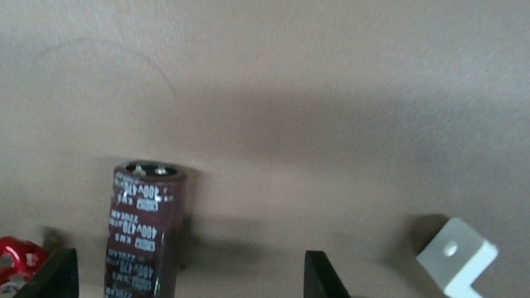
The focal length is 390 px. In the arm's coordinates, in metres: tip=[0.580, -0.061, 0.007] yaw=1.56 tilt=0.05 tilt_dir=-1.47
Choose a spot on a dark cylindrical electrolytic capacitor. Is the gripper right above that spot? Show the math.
Dark cylindrical electrolytic capacitor: pixel (141, 243)
Spot straight below the gripper: (193, 259)
Gap right in the image ~ -0.017 m
Gap up in the image ~ 0.019 m
Image right, in the arm's axes = (cos(yaw), sin(yaw)) = (cos(1.56), sin(1.56)) = (0.011, 1.000)
Image up, in the arm's axes = (-sin(yaw), cos(yaw)) = (-1.000, 0.011)
Move = gap right * image right + gap up * image up = -0.017 * (0.011, 1.000) + 0.019 * (-1.000, 0.011) = (-0.019, -0.017) m
Target = tip + move = (0.580, -0.061) + (-0.019, -0.017) = (0.561, -0.078) m
Length of the move = sqrt((-0.019)**2 + (-0.017)**2) = 0.025 m
Lined up (within 0.02 m)? 0.025 >= 0.02, so no
